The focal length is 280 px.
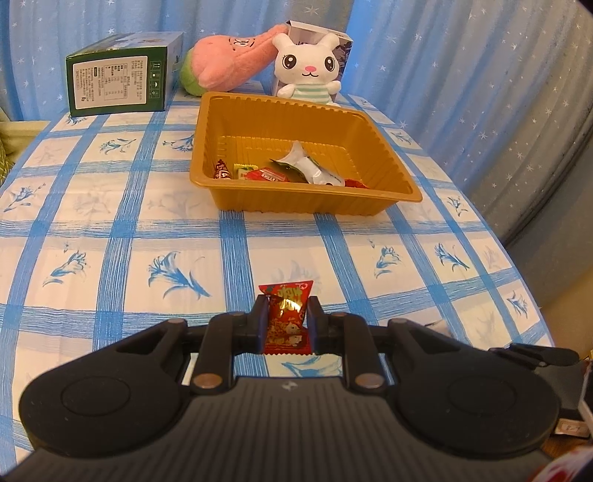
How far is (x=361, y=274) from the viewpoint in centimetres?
29.5

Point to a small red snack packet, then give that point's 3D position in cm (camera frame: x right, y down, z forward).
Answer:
(287, 319), at (-0.1, 4.5, 14.4)

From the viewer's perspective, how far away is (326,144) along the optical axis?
0.451 meters

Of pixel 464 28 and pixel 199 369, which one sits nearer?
pixel 199 369

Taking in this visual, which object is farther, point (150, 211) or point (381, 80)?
point (381, 80)

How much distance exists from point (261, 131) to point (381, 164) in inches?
7.49

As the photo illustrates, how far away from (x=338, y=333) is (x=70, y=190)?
0.357 meters

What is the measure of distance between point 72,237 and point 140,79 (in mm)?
314

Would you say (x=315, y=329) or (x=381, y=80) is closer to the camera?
(x=315, y=329)

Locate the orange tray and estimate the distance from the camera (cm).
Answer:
(308,202), 31.3 cm

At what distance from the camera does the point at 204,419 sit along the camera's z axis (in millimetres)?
46

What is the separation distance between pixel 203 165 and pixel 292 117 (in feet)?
0.689

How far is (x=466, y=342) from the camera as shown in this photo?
0.258 meters

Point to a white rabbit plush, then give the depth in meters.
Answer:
(308, 71), 0.437 meters

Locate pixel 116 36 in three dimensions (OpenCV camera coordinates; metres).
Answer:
(-0.426, -0.491, 0.447)

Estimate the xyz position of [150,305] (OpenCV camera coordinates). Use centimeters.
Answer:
(-12.2, 6.2, 21.5)

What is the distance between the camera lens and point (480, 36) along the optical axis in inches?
20.28

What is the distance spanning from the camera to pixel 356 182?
1.172ft

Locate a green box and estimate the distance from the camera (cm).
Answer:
(122, 78), 36.4 cm

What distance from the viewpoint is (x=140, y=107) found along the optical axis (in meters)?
0.415

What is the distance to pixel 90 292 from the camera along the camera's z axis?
20.3 centimetres

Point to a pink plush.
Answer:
(226,63)
